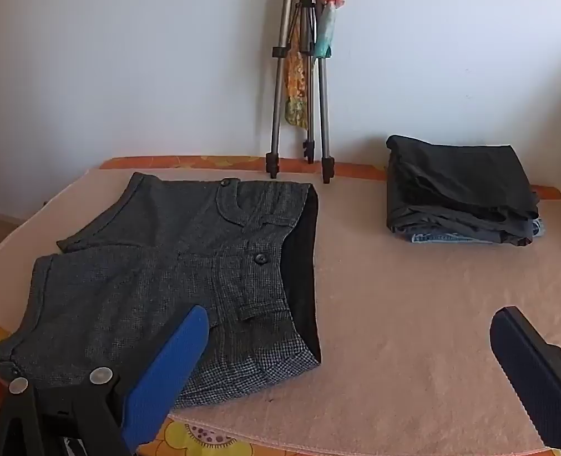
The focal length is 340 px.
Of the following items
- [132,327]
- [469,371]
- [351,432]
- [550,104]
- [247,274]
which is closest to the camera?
[351,432]

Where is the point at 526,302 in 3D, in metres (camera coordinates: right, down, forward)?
(0.309, 0.104, 0.350)

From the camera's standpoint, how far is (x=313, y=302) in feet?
1.25

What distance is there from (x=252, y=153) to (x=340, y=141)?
0.20m

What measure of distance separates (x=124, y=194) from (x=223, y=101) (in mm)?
294

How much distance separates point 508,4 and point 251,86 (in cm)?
55.4

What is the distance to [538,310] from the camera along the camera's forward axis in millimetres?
335

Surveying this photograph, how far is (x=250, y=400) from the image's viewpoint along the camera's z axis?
29.3 cm

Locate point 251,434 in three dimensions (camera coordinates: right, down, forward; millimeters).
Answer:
(-34, 182, 264)

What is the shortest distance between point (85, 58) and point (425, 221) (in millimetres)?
914

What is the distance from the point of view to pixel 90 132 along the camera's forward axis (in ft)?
2.85

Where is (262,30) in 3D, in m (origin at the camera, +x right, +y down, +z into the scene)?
(-0.052, -0.390, 0.604)

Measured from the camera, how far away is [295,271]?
424mm

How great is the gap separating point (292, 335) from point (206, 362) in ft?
0.28

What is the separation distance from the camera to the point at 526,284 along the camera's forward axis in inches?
14.79

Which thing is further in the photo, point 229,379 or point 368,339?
point 368,339

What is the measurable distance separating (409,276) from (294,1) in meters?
0.48

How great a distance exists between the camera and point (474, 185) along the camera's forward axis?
45.3 cm

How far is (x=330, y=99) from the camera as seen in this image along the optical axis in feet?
2.15

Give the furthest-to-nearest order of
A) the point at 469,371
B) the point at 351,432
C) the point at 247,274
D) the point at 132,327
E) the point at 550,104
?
1. the point at 550,104
2. the point at 247,274
3. the point at 132,327
4. the point at 469,371
5. the point at 351,432

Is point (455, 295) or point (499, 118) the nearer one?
point (455, 295)

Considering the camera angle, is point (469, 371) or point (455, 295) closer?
point (469, 371)

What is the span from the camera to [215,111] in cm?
73.7
